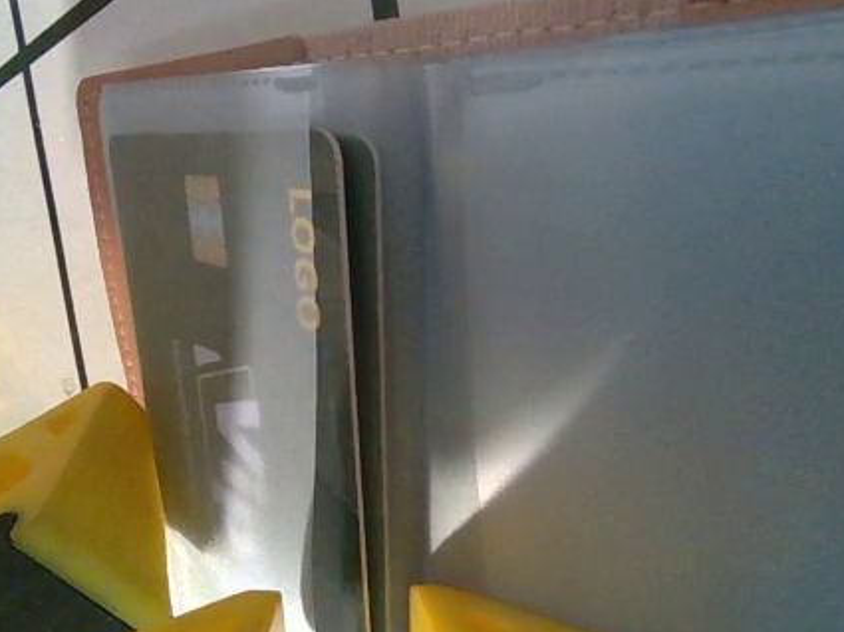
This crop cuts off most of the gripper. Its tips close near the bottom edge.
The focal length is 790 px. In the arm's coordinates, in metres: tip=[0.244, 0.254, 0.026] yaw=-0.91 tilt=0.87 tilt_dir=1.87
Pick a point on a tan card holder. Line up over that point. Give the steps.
Tan card holder: pixel (527, 4)
Spot straight below the gripper: (367, 618)
Error right in the image ≈ 0.016 m
Error up in the image ≈ 0.068 m
Image right, in the arm's axes = (cos(yaw), sin(yaw)) = (cos(-0.91), sin(-0.91)) = (0.614, -0.790)
Image up, in the arm's axes = (-sin(yaw), cos(yaw)) = (0.790, 0.614)
Move = error right * image right + error up * image up = 0.016 * (0.614, -0.790) + 0.068 * (0.790, 0.614) = (0.064, 0.029) m
New position = tip + move = (0.244, 0.254) + (0.064, 0.029) = (0.308, 0.283) m
Length of the move = sqrt(0.064^2 + 0.029^2) = 0.070 m
Lined up before moving (within 0.02 m)? 0.070 >= 0.02, so no
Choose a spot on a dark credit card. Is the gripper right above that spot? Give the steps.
Dark credit card: pixel (219, 313)
Spot straight below the gripper: (367, 618)
Error right in the image ≈ -0.027 m
Error up in the image ≈ 0.035 m
Image right, in the arm's axes = (cos(yaw), sin(yaw)) = (cos(-0.91), sin(-0.91)) = (0.614, -0.790)
Image up, in the arm's axes = (-sin(yaw), cos(yaw)) = (0.790, 0.614)
Move = error right * image right + error up * image up = -0.027 * (0.614, -0.790) + 0.035 * (0.790, 0.614) = (0.011, 0.043) m
New position = tip + move = (0.244, 0.254) + (0.011, 0.043) = (0.255, 0.297) m
Length of the move = sqrt(0.011^2 + 0.043^2) = 0.044 m
Lined up (within 0.02 m)? 0.044 >= 0.02, so no
